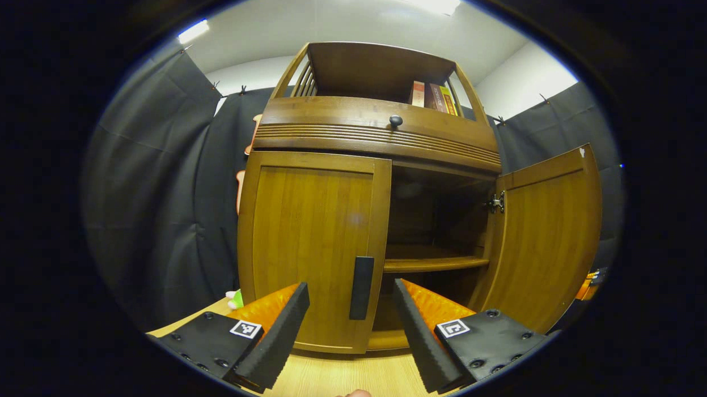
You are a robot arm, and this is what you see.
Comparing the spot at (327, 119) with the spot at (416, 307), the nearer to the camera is the spot at (416, 307).
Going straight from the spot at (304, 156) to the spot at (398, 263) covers 31.3 cm.
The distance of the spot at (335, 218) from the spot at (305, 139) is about 18.1 cm.
